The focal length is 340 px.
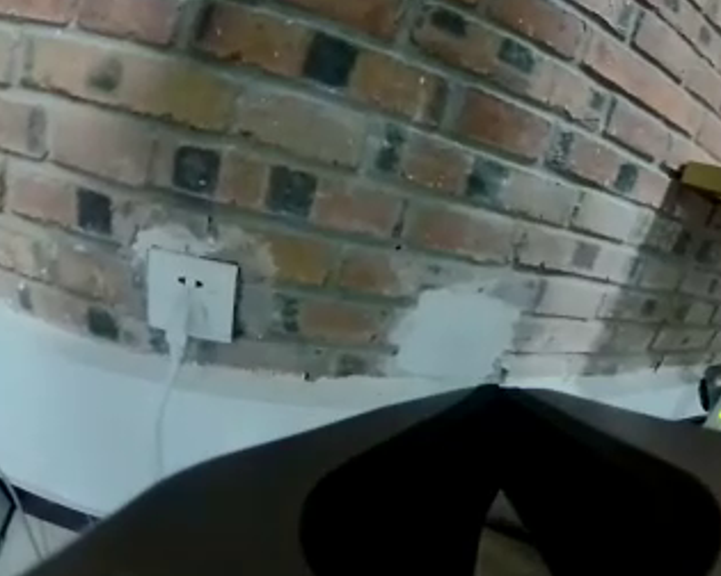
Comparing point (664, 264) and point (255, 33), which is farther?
point (664, 264)

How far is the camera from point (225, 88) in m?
0.276

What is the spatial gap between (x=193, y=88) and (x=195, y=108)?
0.057 ft

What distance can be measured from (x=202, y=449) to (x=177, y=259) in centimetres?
21.7

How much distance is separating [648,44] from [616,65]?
64 millimetres

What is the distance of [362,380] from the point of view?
1.396 feet

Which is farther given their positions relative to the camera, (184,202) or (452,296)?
(452,296)

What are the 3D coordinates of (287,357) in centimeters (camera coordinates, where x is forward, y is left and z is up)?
(40.4, 8.1, -7.6)

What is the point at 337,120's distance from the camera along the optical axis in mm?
292

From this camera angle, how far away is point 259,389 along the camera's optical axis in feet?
1.305

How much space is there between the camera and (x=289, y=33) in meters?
0.256

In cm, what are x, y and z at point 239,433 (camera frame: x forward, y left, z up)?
(40.1, 14.0, -16.1)

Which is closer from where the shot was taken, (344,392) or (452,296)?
(452,296)

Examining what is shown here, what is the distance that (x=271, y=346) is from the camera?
396mm

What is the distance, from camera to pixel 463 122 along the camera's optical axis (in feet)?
0.963

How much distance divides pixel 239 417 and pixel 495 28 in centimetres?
47.6

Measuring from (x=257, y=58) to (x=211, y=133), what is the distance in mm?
75

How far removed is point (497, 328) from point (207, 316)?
0.324 meters

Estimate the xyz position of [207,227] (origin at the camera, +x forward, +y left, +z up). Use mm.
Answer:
(332, 144, 52)

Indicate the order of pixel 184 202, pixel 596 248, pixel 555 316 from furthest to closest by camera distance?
1. pixel 555 316
2. pixel 596 248
3. pixel 184 202

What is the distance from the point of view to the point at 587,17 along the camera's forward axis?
0.235 m

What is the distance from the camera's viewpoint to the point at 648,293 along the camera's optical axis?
0.415 metres

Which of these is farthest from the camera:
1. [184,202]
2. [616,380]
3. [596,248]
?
[616,380]
